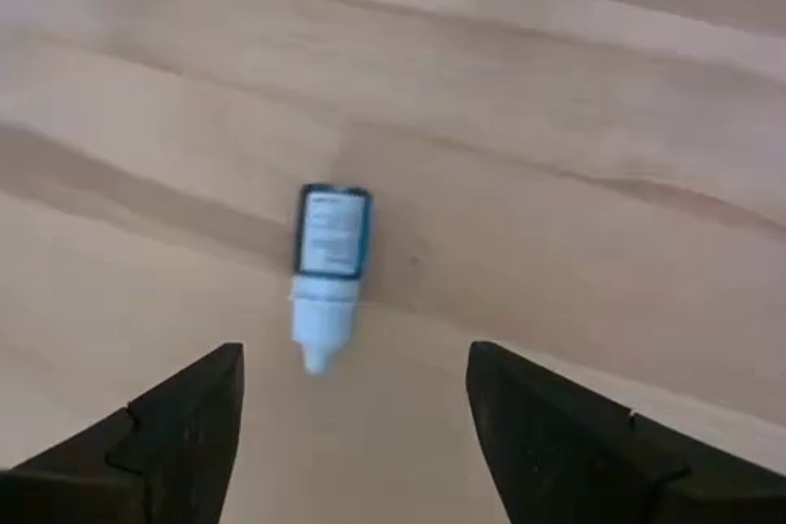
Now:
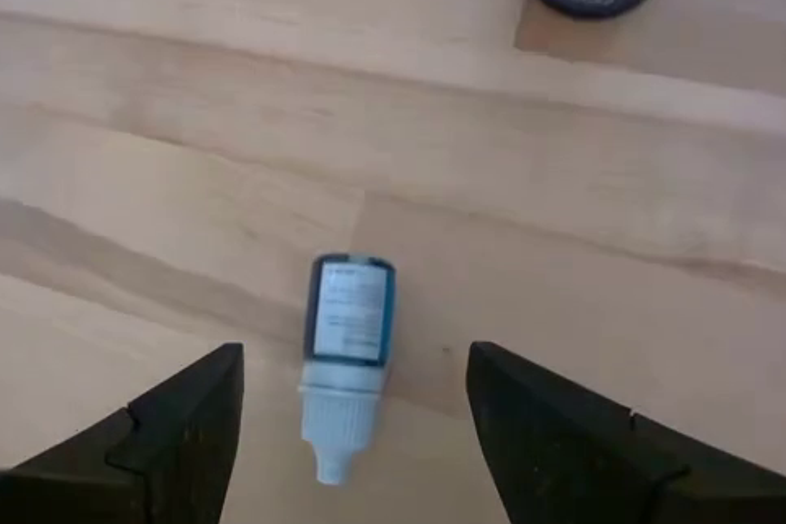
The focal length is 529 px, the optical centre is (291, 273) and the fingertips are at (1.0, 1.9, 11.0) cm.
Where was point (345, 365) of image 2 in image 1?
[328, 279]
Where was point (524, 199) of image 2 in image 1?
[489, 126]
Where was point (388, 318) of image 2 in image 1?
[364, 239]
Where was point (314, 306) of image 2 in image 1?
[301, 230]
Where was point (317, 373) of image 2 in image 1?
[304, 286]
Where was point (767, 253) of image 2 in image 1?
[696, 176]
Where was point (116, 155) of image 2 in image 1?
[111, 81]
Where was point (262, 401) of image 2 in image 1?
[257, 306]
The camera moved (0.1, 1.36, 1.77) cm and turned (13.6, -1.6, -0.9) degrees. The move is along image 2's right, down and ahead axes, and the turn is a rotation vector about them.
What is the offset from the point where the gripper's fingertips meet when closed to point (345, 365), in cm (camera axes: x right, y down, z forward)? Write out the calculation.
In image 1: (328, 279)
Lens distortion: small
Without the rotation = (328, 279) rotated by (-13.6, 1.6, 0.9) degrees = (343, 408)
Parallax in y = 408 − 365 = 43 px
Pixels from centre = 408 − 273 = 135 px
Depth = (focal length × move down − pixels from centre × move ahead) / parallax = (529 × 1.36 − 135 × 1.77) / 43 = (719.44 − 238.95) / 43 = 480.49 / 43 = 11.2 cm
Right of the camera = (x − centre x) × depth / focal length = (345 − 291) × 11.2 / 529 = 1.1 cm
Down from the camera = (y − centre y) × depth / focal length = (365 − 273) × 11.2 / 529 = 1.9 cm
From the fingertips = (right, down, depth) − fingertips = (1.1, 1.9, 11.2) − (1.0, 1.9, 11.0) = (0.1, 0.0, 0.2) cm
If I closed now, would that point be between the fingertips? yes
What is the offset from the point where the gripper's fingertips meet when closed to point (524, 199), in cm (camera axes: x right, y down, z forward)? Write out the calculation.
In image 1: (489, 126)
Lens distortion: small
Without the rotation = (489, 126) rotated by (-13.6, 1.6, 0.9) degrees = (500, 257)
Parallax in y = 257 − 199 = 58 px
Pixels from centre = 257 − 273 = -16 px
Depth = (focal length × move down − pixels from centre × move ahead) / parallax = (529 × 1.36 − (-16) × 1.77) / 58 = (719.44 − (-28.32)) / 58 = 747.76 / 58 = 12.9 cm
Right of the camera = (x − centre x) × depth / focal length = (524 − 291) × 12.9 / 529 = 5.7 cm
Down from the camera = (y − centre y) × depth / focal length = (199 − 273) × 12.9 / 529 = -1.8 cm
From the fingertips = (right, down, depth) − fingertips = (5.7, -1.8, 12.9) − (1.0, 1.9, 11.0) = (4.7, -3.7, 1.9) cm
If I closed now, would that point be between the fingertips? no
